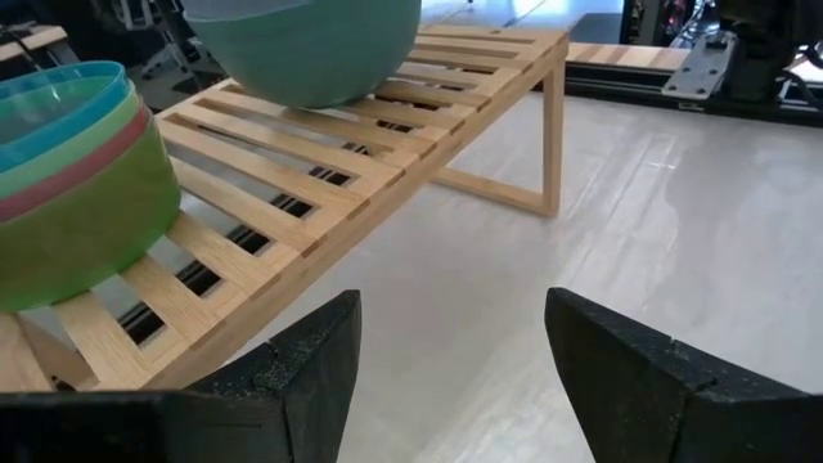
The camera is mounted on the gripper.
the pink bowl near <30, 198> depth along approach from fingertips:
5.1 cm
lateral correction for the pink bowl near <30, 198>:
Left
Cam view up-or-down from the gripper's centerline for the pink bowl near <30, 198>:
Up
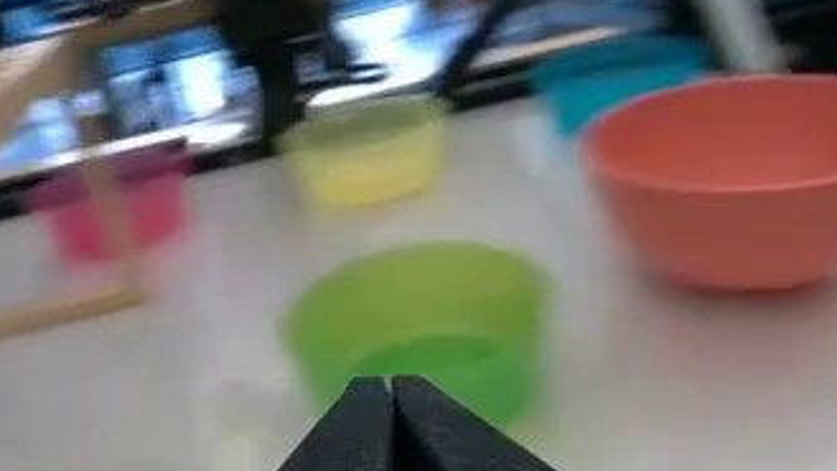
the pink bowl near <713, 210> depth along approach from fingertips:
26.4 cm
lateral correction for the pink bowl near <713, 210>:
Right
